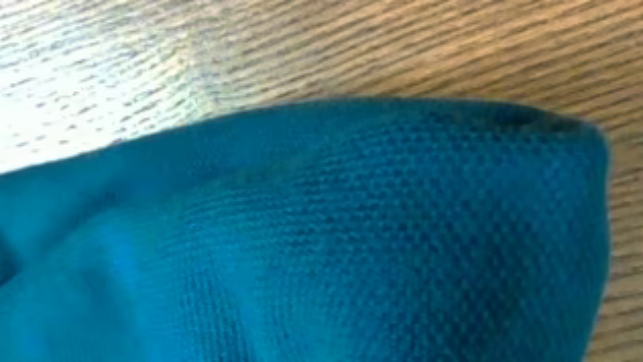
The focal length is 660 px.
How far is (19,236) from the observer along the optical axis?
17.2cm

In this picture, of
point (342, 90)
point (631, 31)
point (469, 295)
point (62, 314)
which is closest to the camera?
point (469, 295)

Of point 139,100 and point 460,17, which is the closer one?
point 460,17

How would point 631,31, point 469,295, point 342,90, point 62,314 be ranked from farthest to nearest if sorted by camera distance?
point 62,314 > point 342,90 > point 631,31 > point 469,295

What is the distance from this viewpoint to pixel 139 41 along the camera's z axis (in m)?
0.16

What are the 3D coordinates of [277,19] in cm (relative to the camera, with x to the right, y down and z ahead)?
(-0.8, -3.4, 14.5)

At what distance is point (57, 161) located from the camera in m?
0.17

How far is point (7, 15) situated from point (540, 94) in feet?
0.40

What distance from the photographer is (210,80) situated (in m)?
0.15

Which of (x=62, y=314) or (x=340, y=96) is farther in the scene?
(x=62, y=314)

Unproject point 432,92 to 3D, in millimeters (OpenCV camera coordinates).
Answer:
(23, -18, 135)

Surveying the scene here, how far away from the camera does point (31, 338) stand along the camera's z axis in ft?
0.55

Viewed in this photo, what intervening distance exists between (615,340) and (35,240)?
13.6cm

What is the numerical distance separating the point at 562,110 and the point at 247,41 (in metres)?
0.07

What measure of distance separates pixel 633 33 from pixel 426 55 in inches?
1.60

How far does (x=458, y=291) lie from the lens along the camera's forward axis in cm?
7.6

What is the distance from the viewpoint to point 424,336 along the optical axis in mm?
76

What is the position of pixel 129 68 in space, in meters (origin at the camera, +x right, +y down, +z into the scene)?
(-0.041, -0.025, 0.159)

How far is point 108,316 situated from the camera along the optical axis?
15.9 centimetres

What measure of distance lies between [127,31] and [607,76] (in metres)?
0.10

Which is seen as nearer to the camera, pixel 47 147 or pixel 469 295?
pixel 469 295

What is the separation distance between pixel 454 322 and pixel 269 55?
0.284 feet

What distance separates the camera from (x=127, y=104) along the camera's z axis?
0.16 meters
